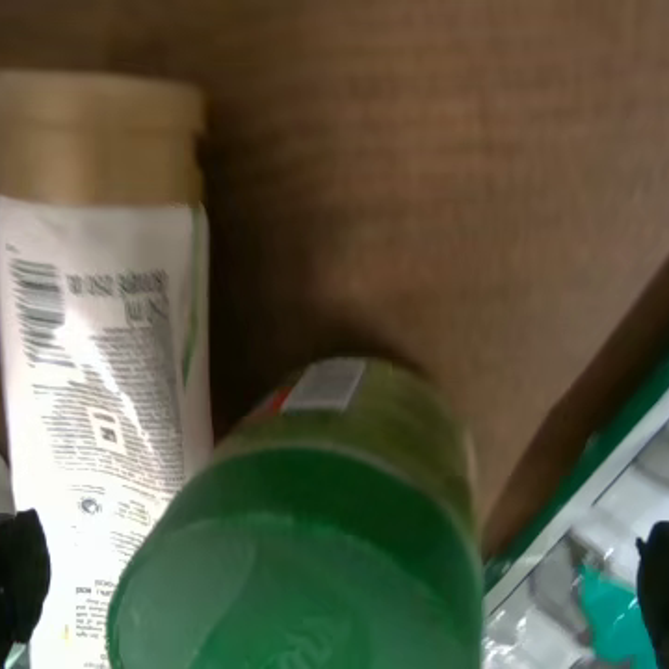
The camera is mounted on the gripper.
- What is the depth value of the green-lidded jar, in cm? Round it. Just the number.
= 9
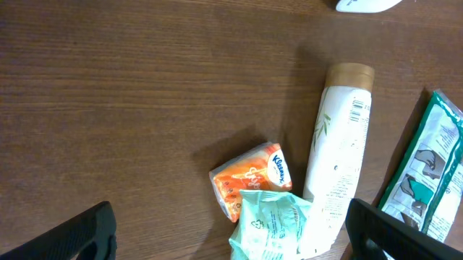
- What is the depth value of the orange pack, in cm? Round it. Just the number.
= 23
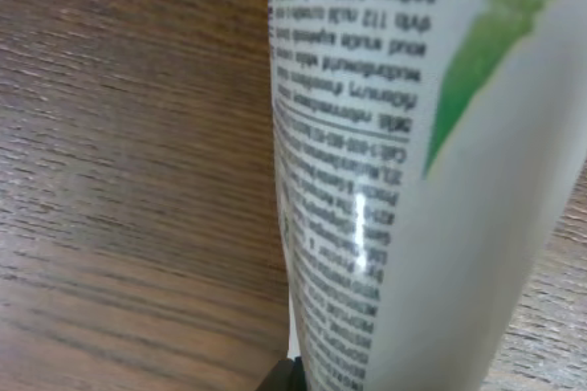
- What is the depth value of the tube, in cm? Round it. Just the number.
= 6
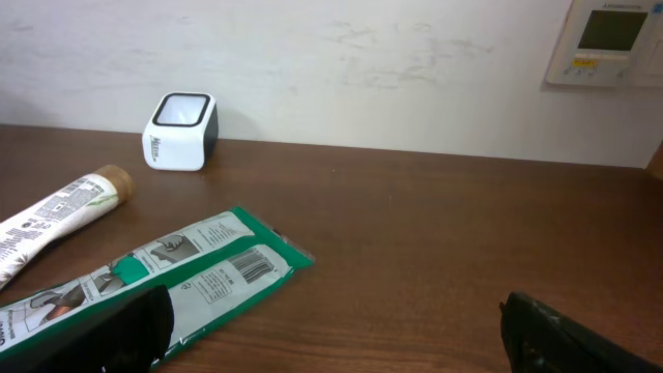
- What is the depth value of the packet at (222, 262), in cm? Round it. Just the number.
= 32
